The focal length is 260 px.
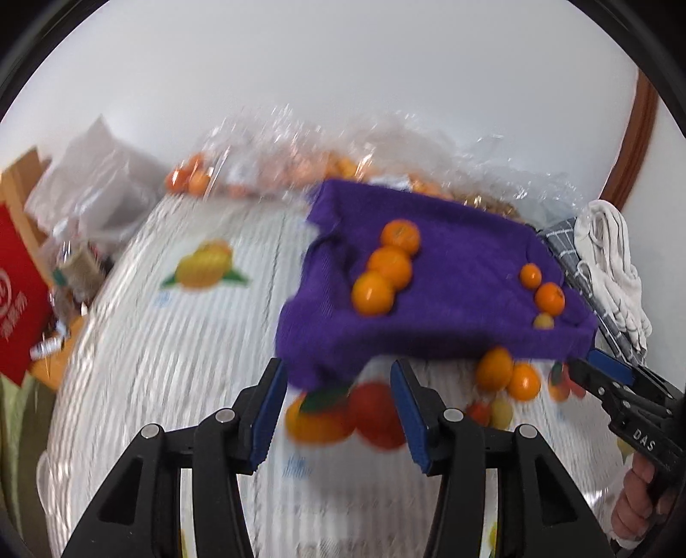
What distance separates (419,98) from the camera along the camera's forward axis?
1.039 ft

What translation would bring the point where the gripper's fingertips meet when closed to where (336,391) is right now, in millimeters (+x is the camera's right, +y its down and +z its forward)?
(-1, 28, 40)

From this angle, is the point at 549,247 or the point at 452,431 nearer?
the point at 452,431

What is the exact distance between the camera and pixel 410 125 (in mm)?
317

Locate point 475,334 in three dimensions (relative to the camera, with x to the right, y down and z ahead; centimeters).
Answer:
(10.2, 2.7, 17.7)

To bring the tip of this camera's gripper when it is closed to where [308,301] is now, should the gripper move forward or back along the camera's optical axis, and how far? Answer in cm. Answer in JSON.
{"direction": "forward", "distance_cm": 4.1}

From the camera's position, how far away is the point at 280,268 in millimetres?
235

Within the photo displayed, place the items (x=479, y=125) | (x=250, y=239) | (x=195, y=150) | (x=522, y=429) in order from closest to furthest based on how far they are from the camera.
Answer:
(x=522, y=429) → (x=250, y=239) → (x=195, y=150) → (x=479, y=125)

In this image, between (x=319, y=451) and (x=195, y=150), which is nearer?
(x=319, y=451)

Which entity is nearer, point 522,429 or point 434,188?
point 522,429

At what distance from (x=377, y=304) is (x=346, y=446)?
0.102 metres

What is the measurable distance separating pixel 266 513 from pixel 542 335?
0.258 metres

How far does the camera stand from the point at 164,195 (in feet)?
0.977

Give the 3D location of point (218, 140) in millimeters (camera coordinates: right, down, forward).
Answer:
(-150, -196, 261)

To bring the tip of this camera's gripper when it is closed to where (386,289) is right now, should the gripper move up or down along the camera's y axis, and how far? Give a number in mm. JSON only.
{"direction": "up", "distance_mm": 41}

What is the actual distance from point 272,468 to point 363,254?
0.667ft

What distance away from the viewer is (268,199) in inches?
11.93

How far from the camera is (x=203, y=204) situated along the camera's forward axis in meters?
0.284

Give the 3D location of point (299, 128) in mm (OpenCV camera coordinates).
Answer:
(-52, -224, 294)

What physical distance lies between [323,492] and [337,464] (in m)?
0.020

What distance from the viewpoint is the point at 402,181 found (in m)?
0.334

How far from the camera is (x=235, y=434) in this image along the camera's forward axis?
7.0 cm

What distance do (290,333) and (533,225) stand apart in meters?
0.516

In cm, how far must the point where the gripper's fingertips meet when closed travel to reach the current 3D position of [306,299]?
5.9

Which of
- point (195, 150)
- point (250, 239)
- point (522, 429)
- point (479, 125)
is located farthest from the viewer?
point (479, 125)

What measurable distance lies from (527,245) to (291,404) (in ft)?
1.291

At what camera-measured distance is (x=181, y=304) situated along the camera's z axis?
19.2 cm
